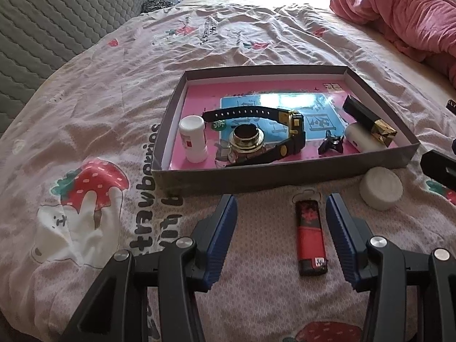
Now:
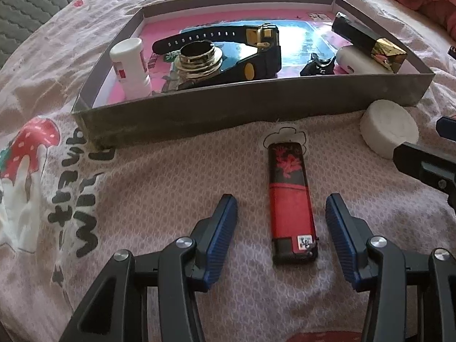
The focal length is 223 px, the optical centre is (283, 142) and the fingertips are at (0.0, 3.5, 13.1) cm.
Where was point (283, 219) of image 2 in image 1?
[305, 248]
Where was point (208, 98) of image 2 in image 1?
[256, 172]
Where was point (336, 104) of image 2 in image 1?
[343, 172]
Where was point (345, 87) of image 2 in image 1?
[351, 161]
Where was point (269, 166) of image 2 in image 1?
[296, 216]
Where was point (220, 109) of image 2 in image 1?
[264, 178]
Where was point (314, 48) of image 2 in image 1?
[329, 123]
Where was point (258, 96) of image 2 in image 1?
[290, 170]
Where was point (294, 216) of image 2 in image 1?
[313, 246]
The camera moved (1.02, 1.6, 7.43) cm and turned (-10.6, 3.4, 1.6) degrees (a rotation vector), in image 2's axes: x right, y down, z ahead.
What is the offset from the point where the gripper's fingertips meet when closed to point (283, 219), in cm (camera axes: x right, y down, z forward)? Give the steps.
In image 1: (305, 248)
Lens distortion: too large to triangulate
Estimated depth ≈ 11.2 cm
Right of the camera ≈ 0.0 cm
Down from the camera ≈ 4.1 cm
Offset = (right, down, depth) - fingertips = (0.0, 4.1, 11.2) - (0.0, 3.5, 13.1) = (0.0, 0.6, -1.9) cm
Between the fingers? yes
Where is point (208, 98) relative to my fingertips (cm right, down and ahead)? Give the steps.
In image 1: (256, 172)
Lens distortion: too large to triangulate
Estimated depth ≈ 12.4 cm
Right of the camera ≈ -4.4 cm
Down from the camera ≈ -2.6 cm
Offset = (right, down, depth) - fingertips = (-4.4, -2.6, 12.4) - (0.0, 3.5, 13.1) = (-4.4, -6.1, -0.7) cm
Between the fingers? no
